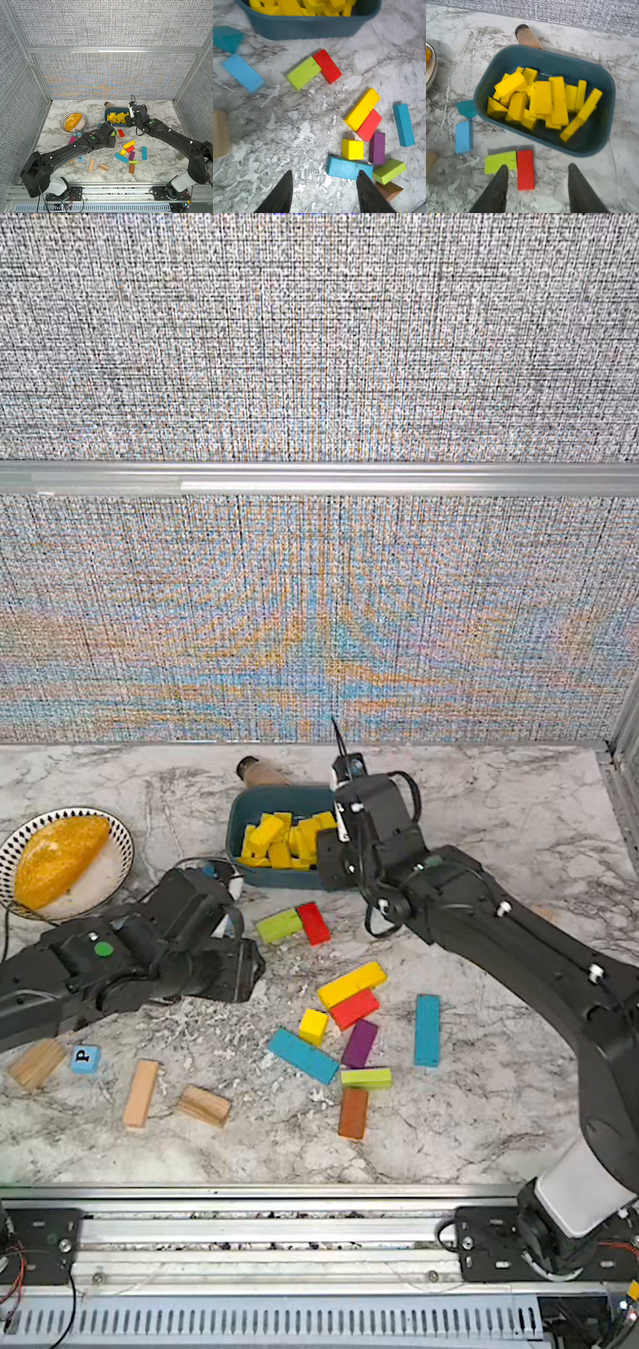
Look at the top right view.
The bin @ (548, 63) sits 23.2 cm from the gripper's fingertips.
